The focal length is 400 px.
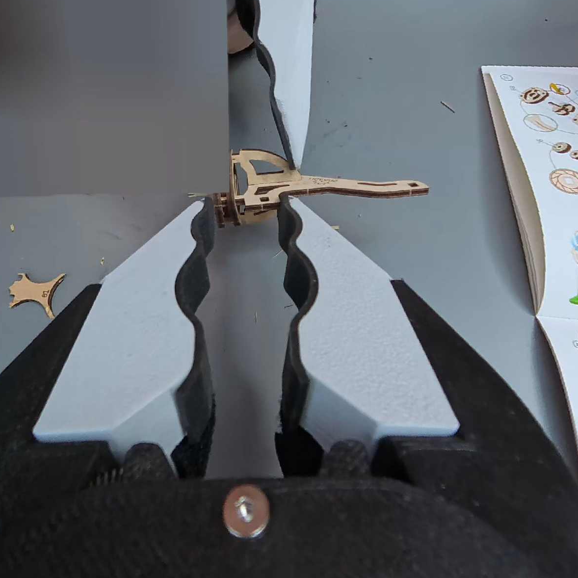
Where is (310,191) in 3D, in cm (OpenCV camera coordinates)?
(0.8, -4.0, 15.4)

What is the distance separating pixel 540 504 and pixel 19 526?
2.77 inches

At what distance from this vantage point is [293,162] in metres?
0.149

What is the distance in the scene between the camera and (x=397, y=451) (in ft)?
0.219

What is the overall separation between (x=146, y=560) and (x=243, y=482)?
0.046 feet

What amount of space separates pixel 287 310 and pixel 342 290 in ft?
0.275

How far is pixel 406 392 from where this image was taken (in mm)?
74

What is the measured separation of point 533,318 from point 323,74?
0.172 m

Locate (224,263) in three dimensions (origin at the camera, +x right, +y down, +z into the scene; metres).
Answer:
(-0.031, -0.013, 0.185)

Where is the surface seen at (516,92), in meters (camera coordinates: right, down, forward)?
(0.122, -0.108, 0.213)

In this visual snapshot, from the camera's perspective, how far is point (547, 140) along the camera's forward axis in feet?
0.633

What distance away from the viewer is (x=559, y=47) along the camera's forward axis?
0.235 m

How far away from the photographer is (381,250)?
187mm

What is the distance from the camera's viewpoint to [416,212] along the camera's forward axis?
194mm

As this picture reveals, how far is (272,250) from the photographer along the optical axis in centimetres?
18.7

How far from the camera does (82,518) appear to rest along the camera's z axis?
52 mm

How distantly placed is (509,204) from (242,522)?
0.626 ft

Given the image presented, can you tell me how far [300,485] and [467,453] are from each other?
27mm
